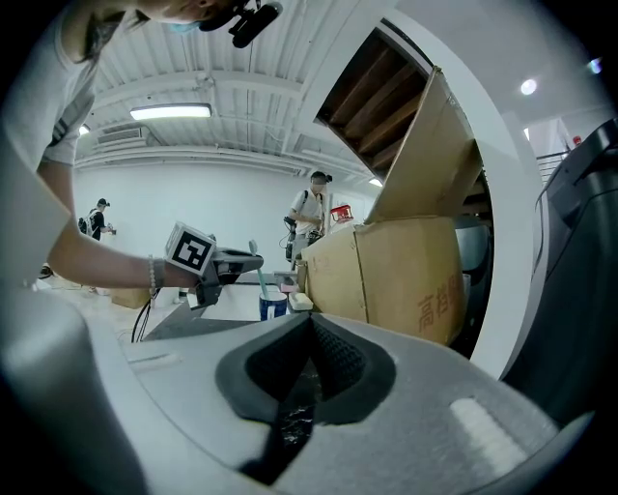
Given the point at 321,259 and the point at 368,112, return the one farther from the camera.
The point at 368,112.

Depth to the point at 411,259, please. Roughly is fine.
11 inches.

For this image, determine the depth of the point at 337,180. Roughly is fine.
116 inches.

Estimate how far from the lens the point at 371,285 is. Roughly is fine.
10 inches.

